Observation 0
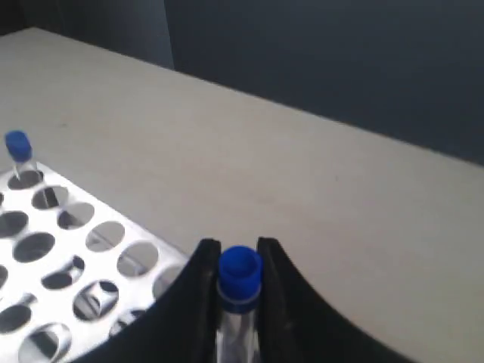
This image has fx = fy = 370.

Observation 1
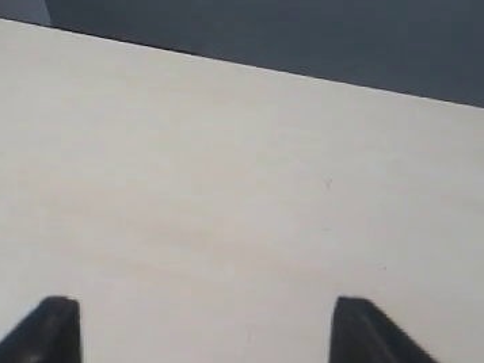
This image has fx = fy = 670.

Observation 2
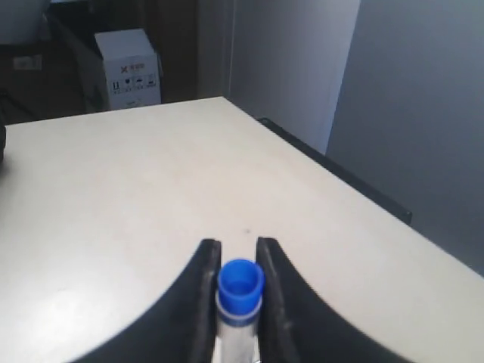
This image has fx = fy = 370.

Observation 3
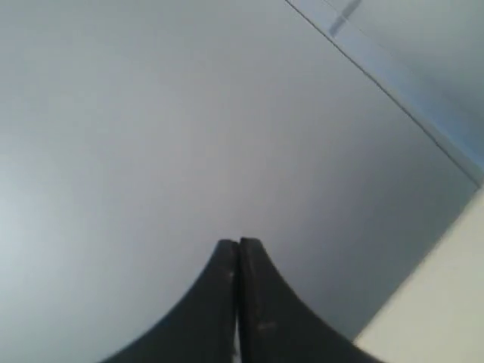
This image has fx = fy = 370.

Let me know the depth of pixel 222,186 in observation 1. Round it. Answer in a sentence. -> In camera coordinates, pixel 222,186 in observation 1 has a depth of 0.36 meters.
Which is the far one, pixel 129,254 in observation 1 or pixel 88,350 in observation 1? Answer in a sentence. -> Ranking pixel 129,254 in observation 1 and pixel 88,350 in observation 1 by depth, the farther comes out as pixel 129,254 in observation 1.
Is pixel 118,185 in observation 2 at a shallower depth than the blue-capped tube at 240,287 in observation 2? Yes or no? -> No.
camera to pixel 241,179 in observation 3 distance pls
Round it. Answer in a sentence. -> Relative to the camera, pixel 241,179 in observation 3 sits at a depth of 0.87 meters.
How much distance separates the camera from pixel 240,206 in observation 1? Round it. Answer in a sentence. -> Pixel 240,206 in observation 1 has a depth from the camera of 0.35 meters.
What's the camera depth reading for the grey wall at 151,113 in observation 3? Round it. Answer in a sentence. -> The grey wall at 151,113 in observation 3 appears at a camera distance of 0.83 meters.
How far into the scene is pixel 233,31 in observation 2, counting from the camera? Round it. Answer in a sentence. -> The estimated depth of pixel 233,31 in observation 2 from the camera is 1.45 meters.
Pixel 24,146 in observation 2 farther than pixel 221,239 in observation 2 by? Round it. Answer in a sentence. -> Pixel 24,146 in observation 2 is more remote from the camera than pixel 221,239 in observation 2 by 0.14 meters.
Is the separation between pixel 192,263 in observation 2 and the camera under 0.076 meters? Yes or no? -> No.
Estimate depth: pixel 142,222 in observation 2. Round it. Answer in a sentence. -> The image puts pixel 142,222 in observation 2 at a depth of 0.45 meters.
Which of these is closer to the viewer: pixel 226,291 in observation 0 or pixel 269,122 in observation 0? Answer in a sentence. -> Of pixel 226,291 in observation 0 and pixel 269,122 in observation 0, nearest the camera position is pixel 226,291 in observation 0.
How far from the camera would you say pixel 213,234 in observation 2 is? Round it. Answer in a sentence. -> By my estimate, pixel 213,234 in observation 2 is 0.45 meters from the camera.
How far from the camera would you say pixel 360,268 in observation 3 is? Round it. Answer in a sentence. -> Pixel 360,268 in observation 3 lies at roughly 0.93 meters from the camera.
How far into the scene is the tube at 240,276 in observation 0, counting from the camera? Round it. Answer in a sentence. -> The distance from the camera to the tube at 240,276 in observation 0 is 0.10 meters.
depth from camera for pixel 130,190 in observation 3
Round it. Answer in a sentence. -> The camera is separated from pixel 130,190 in observation 3 by 0.82 meters.
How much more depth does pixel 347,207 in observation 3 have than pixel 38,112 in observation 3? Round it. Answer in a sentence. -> The range offset of pixel 347,207 in observation 3 beyond pixel 38,112 in observation 3 is 0.13 meters.
